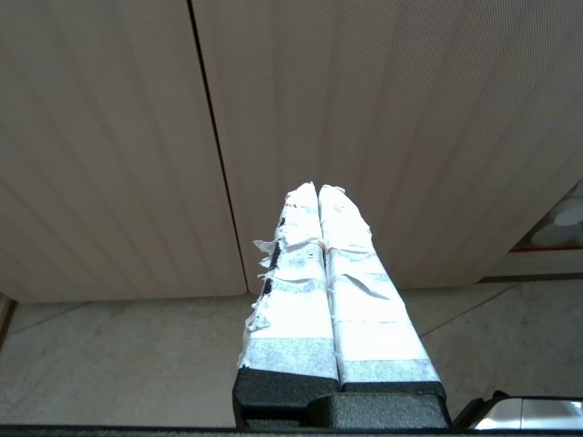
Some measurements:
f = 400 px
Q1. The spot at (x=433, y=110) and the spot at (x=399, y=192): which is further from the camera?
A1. the spot at (x=399, y=192)

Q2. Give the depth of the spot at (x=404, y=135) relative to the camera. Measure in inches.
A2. 15.6 inches

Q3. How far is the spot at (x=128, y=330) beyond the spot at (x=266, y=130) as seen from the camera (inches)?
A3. 14.7 inches

